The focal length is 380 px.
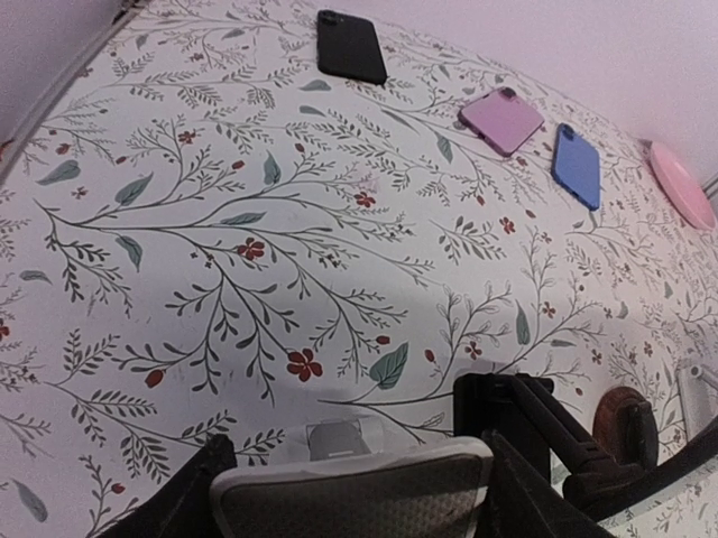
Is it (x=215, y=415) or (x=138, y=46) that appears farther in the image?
(x=138, y=46)

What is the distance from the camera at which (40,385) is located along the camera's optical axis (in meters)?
0.14

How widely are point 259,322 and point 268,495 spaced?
146mm

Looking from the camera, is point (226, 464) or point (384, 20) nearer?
point (226, 464)

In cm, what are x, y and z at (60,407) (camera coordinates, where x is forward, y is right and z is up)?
(14.4, -14.9, -7.3)

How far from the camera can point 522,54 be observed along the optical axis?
1.549 ft

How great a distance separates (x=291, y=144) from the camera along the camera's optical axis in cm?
27.6

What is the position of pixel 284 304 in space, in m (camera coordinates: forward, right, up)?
(0.213, -0.040, -0.023)

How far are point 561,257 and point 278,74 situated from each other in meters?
0.31

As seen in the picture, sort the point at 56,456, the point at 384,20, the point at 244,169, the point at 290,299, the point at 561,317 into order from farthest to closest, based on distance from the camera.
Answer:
the point at 384,20, the point at 561,317, the point at 244,169, the point at 290,299, the point at 56,456

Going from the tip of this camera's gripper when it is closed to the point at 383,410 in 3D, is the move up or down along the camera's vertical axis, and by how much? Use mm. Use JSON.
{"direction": "down", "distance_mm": 29}

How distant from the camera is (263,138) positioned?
0.27 meters

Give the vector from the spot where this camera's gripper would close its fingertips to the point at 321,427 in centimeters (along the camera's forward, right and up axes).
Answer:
(8.6, -1.7, -3.0)

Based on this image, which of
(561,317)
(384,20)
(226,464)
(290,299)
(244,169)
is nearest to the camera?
(226,464)

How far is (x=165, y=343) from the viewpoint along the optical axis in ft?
0.59

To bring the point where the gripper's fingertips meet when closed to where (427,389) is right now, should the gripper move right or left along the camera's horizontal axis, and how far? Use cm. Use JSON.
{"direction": "right", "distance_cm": 4.2}

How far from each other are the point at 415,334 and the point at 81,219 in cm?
22.2

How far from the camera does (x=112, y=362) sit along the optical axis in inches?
6.53

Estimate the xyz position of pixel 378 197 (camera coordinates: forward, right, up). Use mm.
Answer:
(275, 17, 48)

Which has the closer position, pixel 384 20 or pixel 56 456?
pixel 56 456

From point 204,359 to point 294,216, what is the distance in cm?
10.7

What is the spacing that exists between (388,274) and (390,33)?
0.35 metres

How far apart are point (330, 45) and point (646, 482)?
1.393ft

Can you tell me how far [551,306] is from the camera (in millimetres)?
276

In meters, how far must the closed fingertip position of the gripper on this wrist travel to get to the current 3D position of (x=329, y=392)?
0.10

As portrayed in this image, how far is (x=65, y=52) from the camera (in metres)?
0.29

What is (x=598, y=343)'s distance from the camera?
10.78 inches
